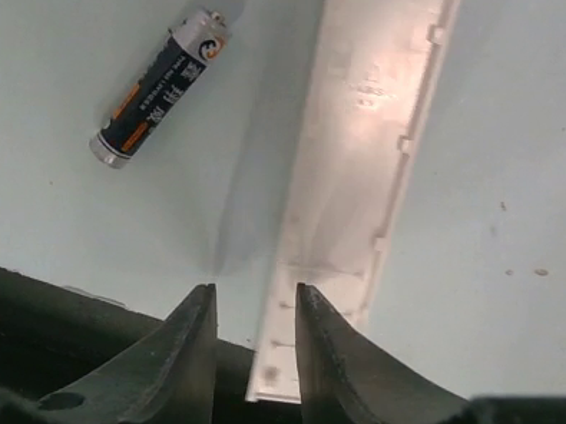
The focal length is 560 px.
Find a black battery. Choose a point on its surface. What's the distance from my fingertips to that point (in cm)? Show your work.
Where the fingertips would meet: pixel (255, 299), depth: about 14.9 cm
Black battery: pixel (194, 45), depth: about 12.7 cm
Ahead = object depth - fingertip depth = 12.7 - 14.9 = -2.2 cm
Right of the fingertips: about -1.4 cm
Down from the fingertips: about -6.0 cm
Total distance = sqrt(ahead^2 + right^2 + down^2) = sqrt((-2.2)^2 + (-1.4)^2 + (-6.0)^2) = 6.5 cm
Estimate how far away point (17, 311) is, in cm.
17.7
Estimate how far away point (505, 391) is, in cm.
17.5
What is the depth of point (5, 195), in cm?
14.8
